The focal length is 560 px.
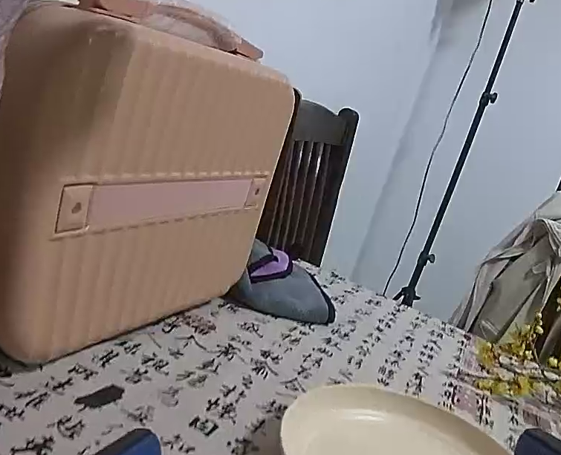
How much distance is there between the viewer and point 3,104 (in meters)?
0.298

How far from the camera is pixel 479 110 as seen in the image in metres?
1.723

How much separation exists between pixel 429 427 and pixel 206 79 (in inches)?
12.90

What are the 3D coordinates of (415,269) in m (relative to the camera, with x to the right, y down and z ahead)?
(0.458, 0.138, 1.846)

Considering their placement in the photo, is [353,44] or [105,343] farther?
[353,44]

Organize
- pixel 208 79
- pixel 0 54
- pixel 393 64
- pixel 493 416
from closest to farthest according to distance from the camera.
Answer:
1. pixel 0 54
2. pixel 208 79
3. pixel 493 416
4. pixel 393 64

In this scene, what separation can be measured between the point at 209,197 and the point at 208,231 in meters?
0.036

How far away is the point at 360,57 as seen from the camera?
1.252 meters

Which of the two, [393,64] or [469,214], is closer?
[393,64]

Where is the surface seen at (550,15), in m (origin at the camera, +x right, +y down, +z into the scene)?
(0.967, -0.819, 1.787)

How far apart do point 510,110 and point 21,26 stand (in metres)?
1.859

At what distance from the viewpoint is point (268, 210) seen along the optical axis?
0.971 metres

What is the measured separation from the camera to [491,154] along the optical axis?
6.160 ft

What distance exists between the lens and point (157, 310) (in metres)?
0.465

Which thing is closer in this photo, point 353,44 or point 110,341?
point 110,341

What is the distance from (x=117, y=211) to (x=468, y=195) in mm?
1725

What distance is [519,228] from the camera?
1250mm

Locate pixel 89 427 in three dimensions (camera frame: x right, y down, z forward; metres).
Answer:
(-0.125, 0.124, 0.326)

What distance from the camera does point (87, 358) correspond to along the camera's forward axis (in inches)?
15.68

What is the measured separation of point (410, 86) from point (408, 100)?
0.067 m

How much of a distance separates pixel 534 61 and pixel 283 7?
136.4 cm

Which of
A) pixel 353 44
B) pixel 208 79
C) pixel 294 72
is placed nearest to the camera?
pixel 208 79

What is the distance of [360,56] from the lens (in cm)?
125.2
